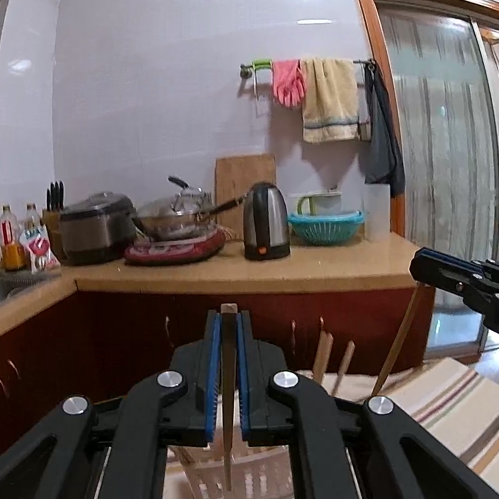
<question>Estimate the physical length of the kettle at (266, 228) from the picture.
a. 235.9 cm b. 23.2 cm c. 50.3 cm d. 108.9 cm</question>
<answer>b</answer>
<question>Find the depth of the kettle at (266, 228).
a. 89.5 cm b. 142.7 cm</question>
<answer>a</answer>
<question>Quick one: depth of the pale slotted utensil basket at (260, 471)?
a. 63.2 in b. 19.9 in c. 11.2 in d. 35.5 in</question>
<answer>c</answer>
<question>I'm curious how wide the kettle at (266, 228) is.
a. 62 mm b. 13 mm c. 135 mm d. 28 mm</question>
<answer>c</answer>
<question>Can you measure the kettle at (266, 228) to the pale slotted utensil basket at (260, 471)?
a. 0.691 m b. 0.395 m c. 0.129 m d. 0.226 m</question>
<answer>a</answer>
